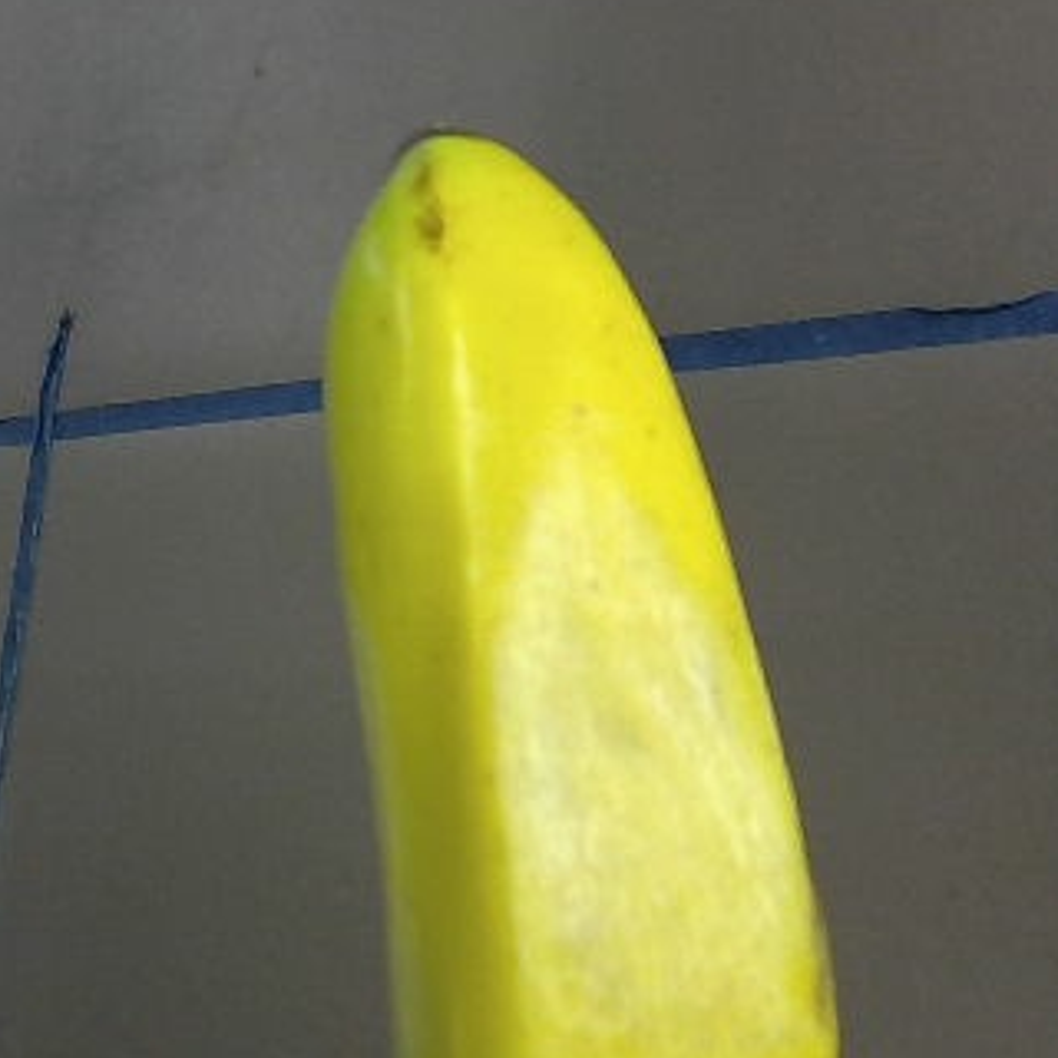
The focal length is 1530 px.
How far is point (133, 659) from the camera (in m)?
0.458
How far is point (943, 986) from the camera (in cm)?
31.2
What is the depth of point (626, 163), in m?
0.401
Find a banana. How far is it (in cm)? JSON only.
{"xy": [616, 1046], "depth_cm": 11.9}
